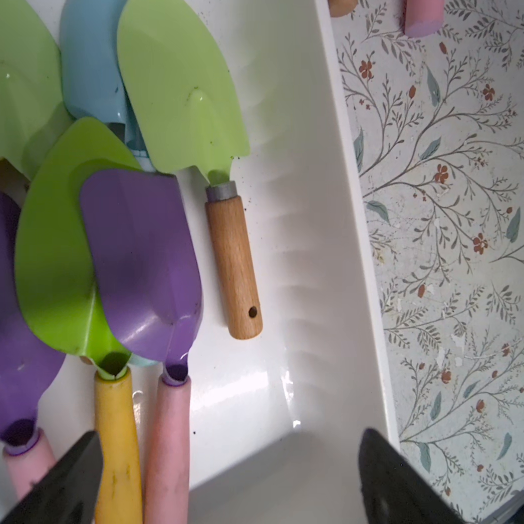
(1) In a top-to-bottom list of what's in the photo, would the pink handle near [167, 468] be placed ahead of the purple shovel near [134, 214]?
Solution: no
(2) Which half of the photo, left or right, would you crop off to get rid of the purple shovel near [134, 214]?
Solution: left
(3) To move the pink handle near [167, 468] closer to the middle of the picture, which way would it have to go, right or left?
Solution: right
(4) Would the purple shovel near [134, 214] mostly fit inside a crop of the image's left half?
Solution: yes
